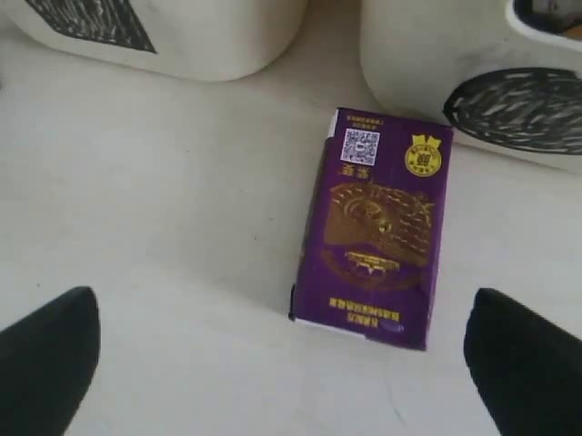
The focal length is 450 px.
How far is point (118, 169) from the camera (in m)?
0.21
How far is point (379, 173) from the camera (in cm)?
17.5
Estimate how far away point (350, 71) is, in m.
0.22
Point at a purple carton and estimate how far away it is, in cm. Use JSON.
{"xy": [368, 265], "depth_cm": 16.7}
